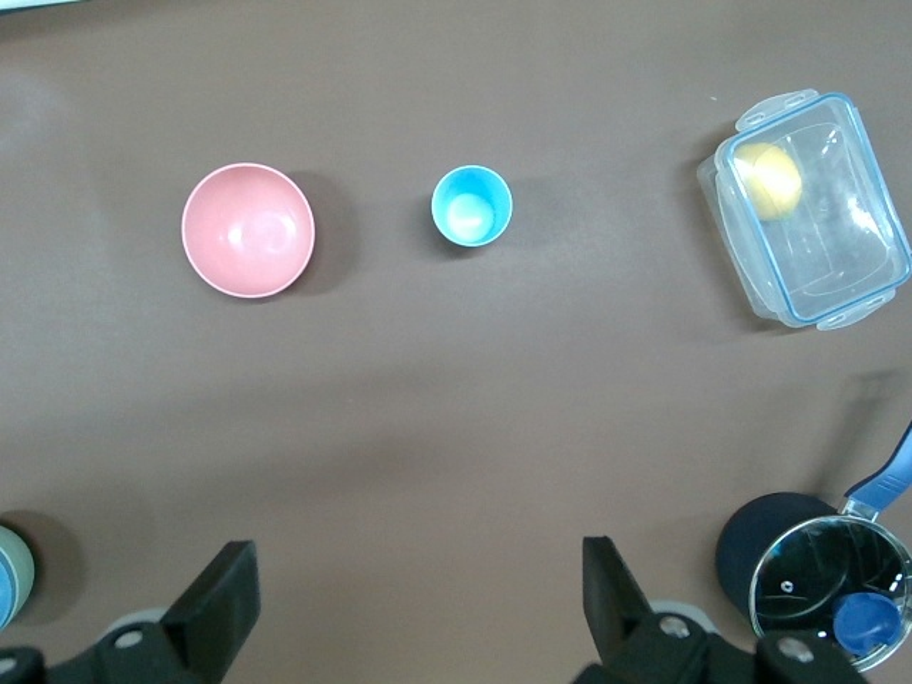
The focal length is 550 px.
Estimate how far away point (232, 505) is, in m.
0.63
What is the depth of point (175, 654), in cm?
10.2
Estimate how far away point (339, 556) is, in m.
0.64
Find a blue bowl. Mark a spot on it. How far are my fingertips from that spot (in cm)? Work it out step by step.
Where the fingertips would meet: pixel (423, 545), depth ≈ 16.4 cm
Blue bowl: pixel (470, 200), depth ≈ 60.0 cm
Forward = object depth − fingertip depth = 60.0 − 16.4 = 43.6 cm
Right of the fingertips ≈ 2.3 cm
Down from the fingertips ≈ -21.6 cm
Distance = √(forward² + right² + down²) = √(43.6² + 2.3² + (-21.6)²) = 48.7 cm
